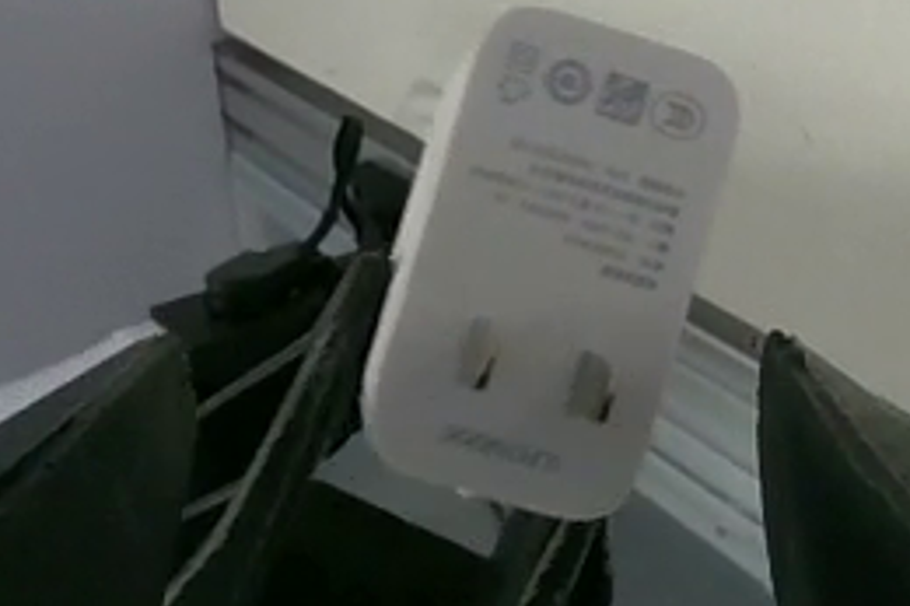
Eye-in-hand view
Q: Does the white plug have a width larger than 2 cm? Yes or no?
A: Yes.
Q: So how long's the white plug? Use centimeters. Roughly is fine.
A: 5
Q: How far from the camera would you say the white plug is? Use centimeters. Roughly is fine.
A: 15
